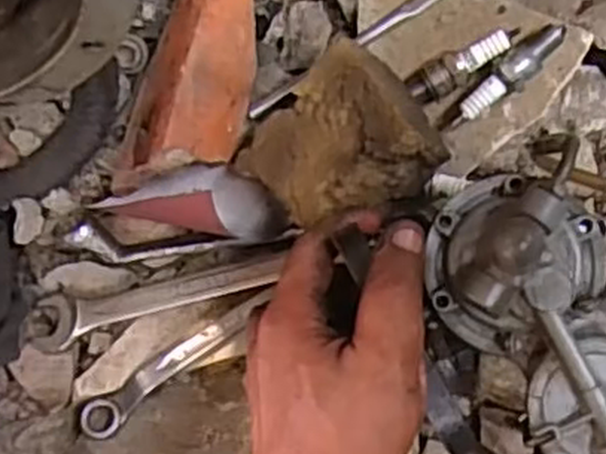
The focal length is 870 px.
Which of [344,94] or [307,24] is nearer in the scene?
[344,94]

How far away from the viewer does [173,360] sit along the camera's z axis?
1.581ft

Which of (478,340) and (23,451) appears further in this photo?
(23,451)

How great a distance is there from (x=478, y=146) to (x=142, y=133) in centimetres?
17.9

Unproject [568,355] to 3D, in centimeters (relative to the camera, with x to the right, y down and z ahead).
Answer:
(10.5, 5.1, 34.1)

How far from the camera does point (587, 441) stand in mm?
340

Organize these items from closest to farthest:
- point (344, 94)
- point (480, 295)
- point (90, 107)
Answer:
point (480, 295) → point (344, 94) → point (90, 107)

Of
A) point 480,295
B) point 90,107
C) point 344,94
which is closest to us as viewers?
point 480,295

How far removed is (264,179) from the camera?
45.7 centimetres

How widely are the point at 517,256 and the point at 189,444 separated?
9.70 inches

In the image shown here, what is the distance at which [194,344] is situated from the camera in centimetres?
48.4

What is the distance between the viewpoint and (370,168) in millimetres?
422

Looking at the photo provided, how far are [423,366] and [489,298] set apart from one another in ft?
0.129

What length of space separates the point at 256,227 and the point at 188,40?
104 mm

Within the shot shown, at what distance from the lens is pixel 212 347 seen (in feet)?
1.597

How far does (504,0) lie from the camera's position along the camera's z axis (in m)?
0.456

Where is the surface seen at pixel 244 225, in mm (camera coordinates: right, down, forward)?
(-31, -1, 478)

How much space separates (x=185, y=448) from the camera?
490 millimetres

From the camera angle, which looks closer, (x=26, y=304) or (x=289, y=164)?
(x=289, y=164)

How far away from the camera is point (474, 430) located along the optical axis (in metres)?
0.477

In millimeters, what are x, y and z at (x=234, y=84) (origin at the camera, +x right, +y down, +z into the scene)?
(-37, -77, 475)
